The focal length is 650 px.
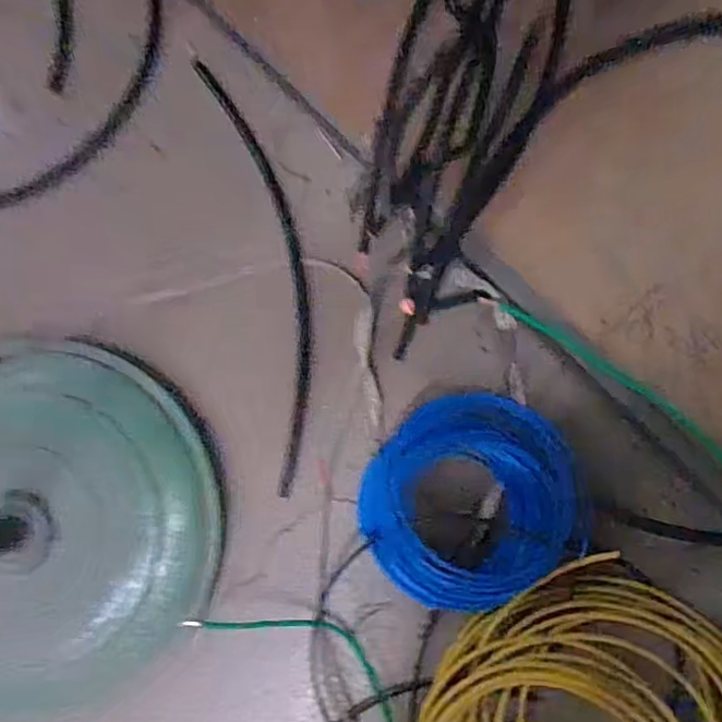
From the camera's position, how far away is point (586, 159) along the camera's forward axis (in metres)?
0.606

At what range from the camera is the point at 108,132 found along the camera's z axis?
2.470 feet

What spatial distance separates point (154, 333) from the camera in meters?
0.707

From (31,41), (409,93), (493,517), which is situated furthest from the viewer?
(31,41)

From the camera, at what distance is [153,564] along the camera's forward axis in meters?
0.678

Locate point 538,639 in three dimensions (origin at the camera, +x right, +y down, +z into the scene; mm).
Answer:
(180, 283, 658)

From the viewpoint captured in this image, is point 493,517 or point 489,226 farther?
point 493,517

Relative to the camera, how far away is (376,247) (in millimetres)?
617

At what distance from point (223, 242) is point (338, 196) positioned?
0.137 meters

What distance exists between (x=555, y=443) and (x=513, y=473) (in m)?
0.054

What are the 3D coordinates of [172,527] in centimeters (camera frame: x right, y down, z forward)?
(-20.1, 17.8, 69.4)

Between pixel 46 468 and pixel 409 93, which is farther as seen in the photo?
pixel 46 468

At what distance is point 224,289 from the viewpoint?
716 millimetres

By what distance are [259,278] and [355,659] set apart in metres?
0.421

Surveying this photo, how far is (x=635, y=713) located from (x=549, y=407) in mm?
311

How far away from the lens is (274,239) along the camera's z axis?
721mm

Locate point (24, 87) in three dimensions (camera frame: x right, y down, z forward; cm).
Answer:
(-45.4, -36.9, 87.5)

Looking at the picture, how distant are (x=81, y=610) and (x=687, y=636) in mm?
657

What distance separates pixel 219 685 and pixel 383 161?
566 mm

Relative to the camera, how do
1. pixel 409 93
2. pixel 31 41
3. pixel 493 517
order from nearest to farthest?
pixel 409 93 < pixel 493 517 < pixel 31 41

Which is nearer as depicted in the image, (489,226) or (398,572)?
(489,226)

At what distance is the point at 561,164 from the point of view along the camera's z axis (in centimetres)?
60.9

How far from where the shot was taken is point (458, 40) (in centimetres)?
60.4
